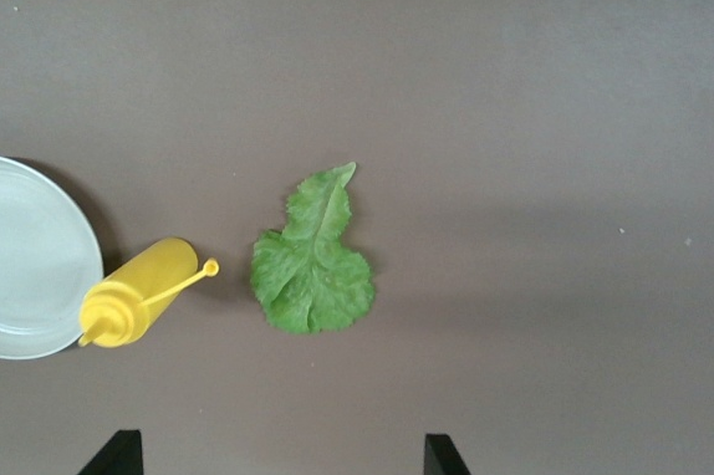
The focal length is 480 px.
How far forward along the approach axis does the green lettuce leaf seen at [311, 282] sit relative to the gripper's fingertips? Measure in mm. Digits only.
292
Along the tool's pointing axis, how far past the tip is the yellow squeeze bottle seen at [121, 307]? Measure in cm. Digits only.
15.8
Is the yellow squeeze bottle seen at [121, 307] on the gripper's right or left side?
left
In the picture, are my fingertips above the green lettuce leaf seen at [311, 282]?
No.
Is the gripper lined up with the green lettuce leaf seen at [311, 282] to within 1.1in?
Yes.
